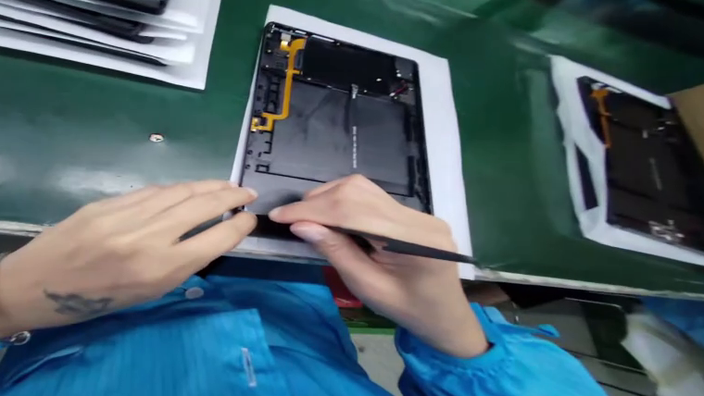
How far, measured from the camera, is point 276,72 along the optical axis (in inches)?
8.98

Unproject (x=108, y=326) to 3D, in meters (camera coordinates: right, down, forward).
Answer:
(-0.140, 0.108, 0.147)

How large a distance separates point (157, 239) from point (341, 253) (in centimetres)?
9.4

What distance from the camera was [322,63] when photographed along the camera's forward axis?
25.9 cm

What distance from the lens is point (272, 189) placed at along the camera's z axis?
201 millimetres

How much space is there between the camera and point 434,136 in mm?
304

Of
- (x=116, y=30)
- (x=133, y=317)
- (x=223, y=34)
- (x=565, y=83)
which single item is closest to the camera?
(x=116, y=30)

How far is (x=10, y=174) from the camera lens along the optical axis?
0.104 metres

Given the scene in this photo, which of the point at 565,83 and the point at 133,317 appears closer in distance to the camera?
the point at 133,317

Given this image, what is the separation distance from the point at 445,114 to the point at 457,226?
134 mm

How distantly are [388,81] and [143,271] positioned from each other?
29.1cm

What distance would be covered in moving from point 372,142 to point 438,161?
6.1 centimetres

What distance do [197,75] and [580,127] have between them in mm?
406

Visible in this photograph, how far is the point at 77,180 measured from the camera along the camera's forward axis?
4.99 inches

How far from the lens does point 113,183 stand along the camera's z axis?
14.0 centimetres

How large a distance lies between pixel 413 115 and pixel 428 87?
43 mm

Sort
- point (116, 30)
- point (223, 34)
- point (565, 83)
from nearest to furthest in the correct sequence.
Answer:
1. point (116, 30)
2. point (223, 34)
3. point (565, 83)

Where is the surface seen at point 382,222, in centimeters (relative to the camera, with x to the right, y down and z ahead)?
(1.2, 1.4, 15.8)

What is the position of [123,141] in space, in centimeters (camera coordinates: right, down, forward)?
(-13.8, -4.7, 14.7)

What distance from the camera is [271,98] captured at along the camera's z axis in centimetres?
22.1

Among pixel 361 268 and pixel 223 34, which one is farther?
pixel 223 34

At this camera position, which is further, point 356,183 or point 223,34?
point 223,34

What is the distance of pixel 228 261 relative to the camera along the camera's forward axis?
1.102 ft
